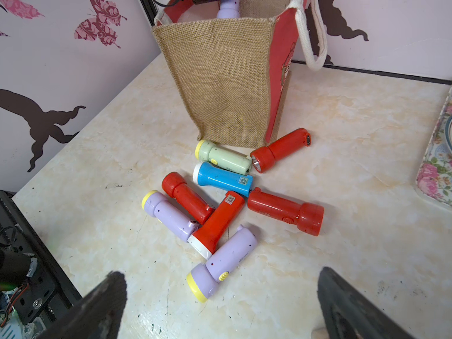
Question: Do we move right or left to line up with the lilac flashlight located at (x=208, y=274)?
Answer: left

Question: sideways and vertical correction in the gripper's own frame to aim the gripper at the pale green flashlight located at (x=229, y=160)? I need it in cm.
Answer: right: 1.3 cm; down: 7.7 cm

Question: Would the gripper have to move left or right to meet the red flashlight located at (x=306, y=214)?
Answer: right

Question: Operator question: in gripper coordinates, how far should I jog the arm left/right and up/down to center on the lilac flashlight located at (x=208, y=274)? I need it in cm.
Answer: left: 2.2 cm; down: 17.9 cm

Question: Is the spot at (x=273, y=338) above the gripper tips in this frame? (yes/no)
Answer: no

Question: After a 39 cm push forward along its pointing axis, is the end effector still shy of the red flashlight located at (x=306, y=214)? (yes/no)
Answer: no

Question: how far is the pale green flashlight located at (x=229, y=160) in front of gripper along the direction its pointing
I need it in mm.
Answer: 306 mm

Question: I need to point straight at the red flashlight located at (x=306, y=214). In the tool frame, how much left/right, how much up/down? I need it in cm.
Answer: right: 13.0 cm; down: 10.9 cm

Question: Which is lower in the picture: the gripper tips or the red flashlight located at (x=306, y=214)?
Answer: the gripper tips

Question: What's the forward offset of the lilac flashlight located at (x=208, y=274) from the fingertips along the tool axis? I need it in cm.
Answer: 13.9 cm

